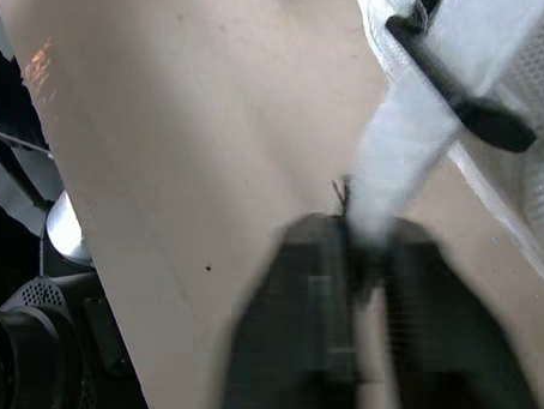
<question>Could you estimate how far the white strap @ (415, 133) is from the camera in inches? Just the number.</question>
<answer>2.8</answer>
<question>does the spot at pixel (302, 25) exceed 10 in in distance from the camera
(Y/N)</question>
<answer>N</answer>
<question>Calculate the distance from the spot at pixel (295, 205) to the white strap @ (415, 133). Answer in inches. Just the number.</question>
<answer>3.4</answer>
<question>which is nearer, the spot at pixel (77, 383) or the spot at pixel (138, 181)</question>
<answer>spot at pixel (138, 181)</answer>
